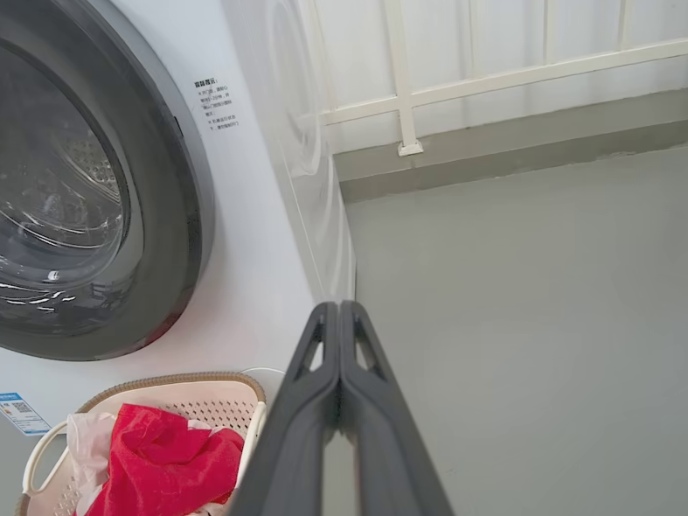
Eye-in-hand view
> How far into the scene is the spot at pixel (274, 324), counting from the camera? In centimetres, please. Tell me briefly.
The spot at pixel (274, 324) sits 56 centimetres from the camera.
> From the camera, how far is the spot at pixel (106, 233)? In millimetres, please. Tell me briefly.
The distance between the lens and the spot at pixel (106, 233) is 540 millimetres.
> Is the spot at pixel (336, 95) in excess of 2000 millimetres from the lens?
No
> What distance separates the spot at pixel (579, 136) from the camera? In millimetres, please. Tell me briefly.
The spot at pixel (579, 136) lies at roughly 1189 millimetres from the camera.
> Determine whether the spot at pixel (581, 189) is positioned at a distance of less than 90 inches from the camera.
Yes
